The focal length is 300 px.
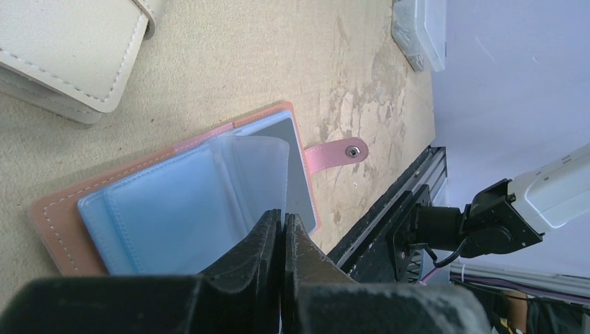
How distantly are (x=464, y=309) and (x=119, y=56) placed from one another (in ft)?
0.384

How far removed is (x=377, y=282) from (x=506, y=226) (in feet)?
0.553

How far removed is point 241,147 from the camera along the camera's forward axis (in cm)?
16.3

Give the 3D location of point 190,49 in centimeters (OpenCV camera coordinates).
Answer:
(-5.6, -6.2, 15.5)

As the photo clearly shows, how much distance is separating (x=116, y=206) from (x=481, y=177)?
714 millimetres

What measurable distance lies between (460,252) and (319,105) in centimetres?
28.9

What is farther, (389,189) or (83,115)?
(389,189)

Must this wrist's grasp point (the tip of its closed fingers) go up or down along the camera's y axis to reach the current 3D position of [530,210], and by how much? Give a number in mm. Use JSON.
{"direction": "down", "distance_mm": 23}

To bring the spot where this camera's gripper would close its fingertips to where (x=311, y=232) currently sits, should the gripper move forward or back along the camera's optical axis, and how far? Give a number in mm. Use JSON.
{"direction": "forward", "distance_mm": 94}

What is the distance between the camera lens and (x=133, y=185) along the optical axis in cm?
12.7

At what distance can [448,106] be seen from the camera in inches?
25.53

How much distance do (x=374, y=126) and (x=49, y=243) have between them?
0.319m

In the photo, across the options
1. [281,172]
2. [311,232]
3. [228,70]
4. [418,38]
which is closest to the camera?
[281,172]

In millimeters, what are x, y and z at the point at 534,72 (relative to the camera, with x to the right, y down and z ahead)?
(435, -178, 548)

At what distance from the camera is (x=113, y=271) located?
0.120 meters

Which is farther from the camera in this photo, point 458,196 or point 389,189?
point 458,196

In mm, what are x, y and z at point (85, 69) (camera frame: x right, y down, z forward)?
(-66, -31, 92)

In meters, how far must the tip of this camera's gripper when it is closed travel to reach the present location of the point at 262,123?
0.071

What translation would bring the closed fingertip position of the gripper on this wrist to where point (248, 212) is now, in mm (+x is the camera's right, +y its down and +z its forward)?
(-21, 0, 18)

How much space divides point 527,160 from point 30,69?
740mm

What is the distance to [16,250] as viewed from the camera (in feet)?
0.329

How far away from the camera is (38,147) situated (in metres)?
0.105

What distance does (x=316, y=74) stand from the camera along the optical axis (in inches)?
10.01

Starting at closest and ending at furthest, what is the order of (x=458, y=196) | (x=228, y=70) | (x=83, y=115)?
1. (x=83, y=115)
2. (x=228, y=70)
3. (x=458, y=196)

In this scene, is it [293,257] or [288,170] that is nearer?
[293,257]

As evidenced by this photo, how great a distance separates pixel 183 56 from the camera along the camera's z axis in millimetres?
152

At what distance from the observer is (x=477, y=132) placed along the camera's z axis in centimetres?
63.2
